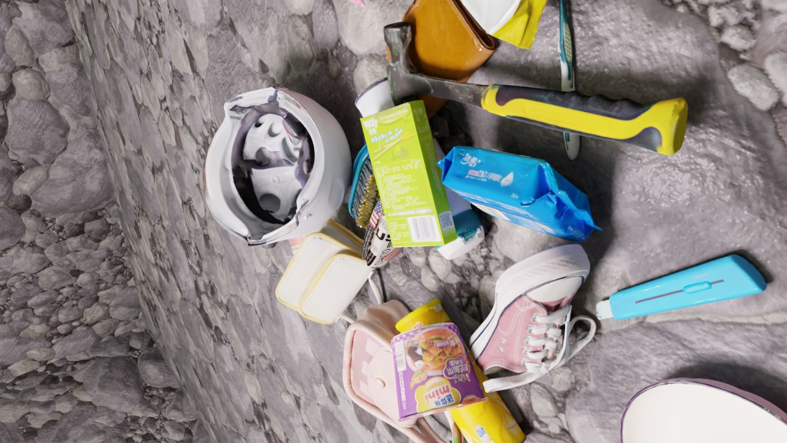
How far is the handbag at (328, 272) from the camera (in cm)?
90.3
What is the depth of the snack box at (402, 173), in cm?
62.9
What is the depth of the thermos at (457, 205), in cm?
67.8
